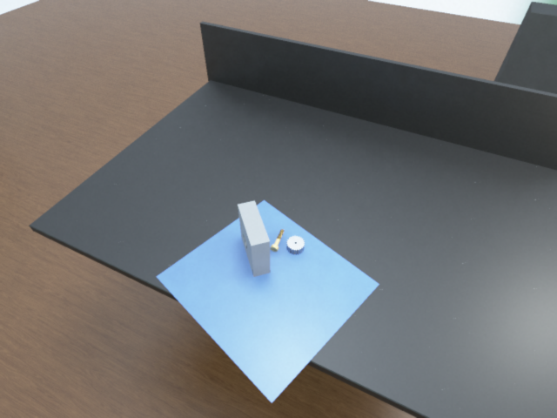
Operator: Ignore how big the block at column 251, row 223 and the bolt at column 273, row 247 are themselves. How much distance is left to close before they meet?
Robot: approximately 1.9 cm
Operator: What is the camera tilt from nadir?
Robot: approximately 43°
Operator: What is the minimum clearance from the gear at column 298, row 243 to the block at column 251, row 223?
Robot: approximately 6.4 cm
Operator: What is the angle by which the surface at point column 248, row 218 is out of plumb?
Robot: approximately 89°
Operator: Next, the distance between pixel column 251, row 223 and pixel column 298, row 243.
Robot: approximately 16.6 cm
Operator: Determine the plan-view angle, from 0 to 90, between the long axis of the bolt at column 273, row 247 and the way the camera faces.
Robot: approximately 19°
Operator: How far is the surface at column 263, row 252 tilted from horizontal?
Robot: approximately 90°
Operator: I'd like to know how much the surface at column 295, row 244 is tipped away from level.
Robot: approximately 1°
